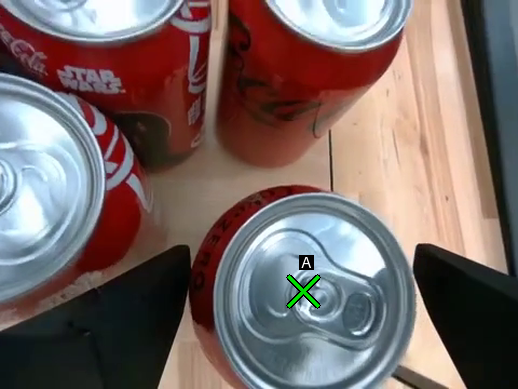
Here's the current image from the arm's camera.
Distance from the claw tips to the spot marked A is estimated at twenty-four millimetres.
